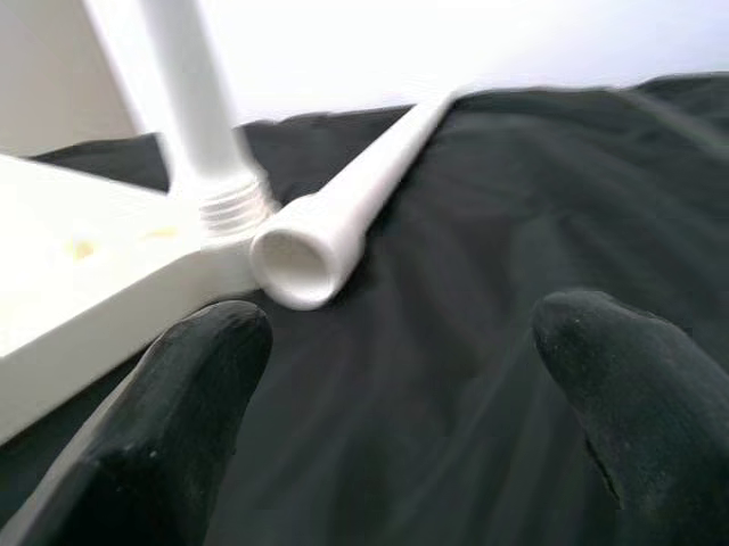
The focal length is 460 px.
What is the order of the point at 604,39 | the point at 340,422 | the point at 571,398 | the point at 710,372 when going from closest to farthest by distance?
the point at 710,372 < the point at 571,398 < the point at 340,422 < the point at 604,39

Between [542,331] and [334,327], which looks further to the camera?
[334,327]

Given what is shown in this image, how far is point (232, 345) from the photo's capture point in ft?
0.273

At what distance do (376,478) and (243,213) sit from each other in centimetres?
15.7

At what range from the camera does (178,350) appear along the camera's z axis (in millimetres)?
73

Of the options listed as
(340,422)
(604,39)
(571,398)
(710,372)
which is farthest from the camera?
(604,39)

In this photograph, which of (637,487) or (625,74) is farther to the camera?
(625,74)

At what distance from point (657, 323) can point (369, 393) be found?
0.117 metres

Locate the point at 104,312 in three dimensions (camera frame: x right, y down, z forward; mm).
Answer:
(-114, 20, 202)

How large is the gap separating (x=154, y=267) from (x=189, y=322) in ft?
0.512

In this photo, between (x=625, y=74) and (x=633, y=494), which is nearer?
(x=633, y=494)

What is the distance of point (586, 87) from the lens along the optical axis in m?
0.462

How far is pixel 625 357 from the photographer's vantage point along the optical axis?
0.236ft

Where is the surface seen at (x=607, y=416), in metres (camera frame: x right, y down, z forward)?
(0.041, 0.025, 0.075)

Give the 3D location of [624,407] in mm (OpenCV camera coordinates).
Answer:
(41, 22, 71)

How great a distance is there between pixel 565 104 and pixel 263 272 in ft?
1.148

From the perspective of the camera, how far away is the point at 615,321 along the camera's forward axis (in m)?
0.080

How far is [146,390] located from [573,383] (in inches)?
2.89

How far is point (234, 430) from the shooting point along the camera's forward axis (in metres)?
0.085

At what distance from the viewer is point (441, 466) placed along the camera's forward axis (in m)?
0.146

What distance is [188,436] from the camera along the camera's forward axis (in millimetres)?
65

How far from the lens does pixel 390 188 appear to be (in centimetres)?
31.0

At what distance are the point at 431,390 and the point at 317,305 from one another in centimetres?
7.9
